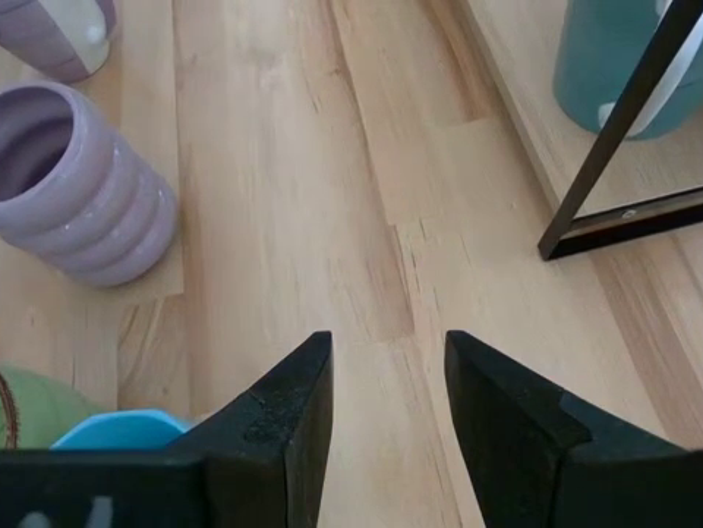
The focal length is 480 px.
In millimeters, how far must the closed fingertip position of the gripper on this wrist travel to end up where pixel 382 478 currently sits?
171

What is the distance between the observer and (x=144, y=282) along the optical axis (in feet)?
1.041

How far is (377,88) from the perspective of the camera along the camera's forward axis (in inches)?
14.00

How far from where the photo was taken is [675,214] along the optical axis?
284 mm

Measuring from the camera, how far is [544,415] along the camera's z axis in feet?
0.220

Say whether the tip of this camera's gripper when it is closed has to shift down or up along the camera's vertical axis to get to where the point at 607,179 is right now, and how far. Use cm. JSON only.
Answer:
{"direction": "up", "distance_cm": 6.4}

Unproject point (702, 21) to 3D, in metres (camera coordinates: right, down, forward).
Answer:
(0.100, -0.069, 0.136)

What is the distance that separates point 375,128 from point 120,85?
22.0 cm

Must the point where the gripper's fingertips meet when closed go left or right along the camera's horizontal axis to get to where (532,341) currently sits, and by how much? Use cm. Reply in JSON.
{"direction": "right", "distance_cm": 9.2}

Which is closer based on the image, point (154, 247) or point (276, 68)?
point (154, 247)

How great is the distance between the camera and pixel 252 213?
0.327 m

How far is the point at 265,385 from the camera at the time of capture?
77 millimetres

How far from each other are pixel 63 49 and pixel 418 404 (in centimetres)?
37.0

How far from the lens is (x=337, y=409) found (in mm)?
269

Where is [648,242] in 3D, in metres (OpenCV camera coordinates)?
(0.176, -0.013, 0.282)

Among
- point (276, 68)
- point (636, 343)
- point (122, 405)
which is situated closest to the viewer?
point (636, 343)

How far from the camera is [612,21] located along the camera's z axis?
21.1 cm

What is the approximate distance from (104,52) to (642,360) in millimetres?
452

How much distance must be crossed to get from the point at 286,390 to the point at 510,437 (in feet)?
0.117

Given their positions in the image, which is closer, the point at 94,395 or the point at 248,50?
the point at 94,395

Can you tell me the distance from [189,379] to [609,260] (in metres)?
0.261

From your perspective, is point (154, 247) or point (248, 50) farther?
point (248, 50)

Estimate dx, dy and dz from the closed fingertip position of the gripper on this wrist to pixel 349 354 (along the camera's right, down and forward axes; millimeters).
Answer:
(-12, 34, 171)

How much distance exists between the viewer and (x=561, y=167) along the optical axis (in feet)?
0.849

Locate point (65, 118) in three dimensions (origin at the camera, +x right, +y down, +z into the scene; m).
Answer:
(-0.157, -0.080, 0.259)

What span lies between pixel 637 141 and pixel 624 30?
0.230 feet

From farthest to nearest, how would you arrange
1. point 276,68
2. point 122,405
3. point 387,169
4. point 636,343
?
point 276,68, point 387,169, point 122,405, point 636,343
